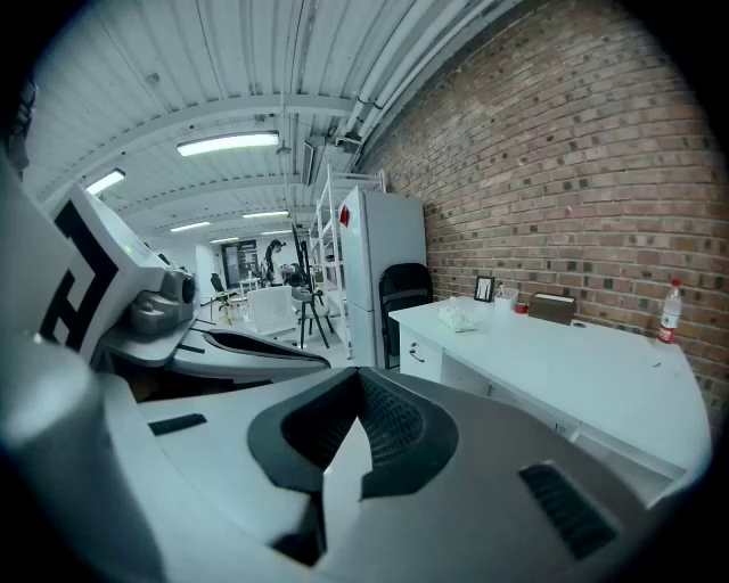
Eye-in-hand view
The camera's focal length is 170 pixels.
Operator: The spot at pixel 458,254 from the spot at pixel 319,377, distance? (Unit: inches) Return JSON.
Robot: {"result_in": 49.2}
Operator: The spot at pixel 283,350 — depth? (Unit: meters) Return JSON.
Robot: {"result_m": 0.112}
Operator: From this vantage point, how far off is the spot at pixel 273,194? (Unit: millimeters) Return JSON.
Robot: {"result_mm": 3727}
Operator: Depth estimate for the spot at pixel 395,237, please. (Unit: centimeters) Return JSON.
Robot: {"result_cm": 118.7}
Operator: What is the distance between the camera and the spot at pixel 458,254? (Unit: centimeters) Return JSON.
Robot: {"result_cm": 109.7}
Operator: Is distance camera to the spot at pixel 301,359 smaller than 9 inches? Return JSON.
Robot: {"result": true}
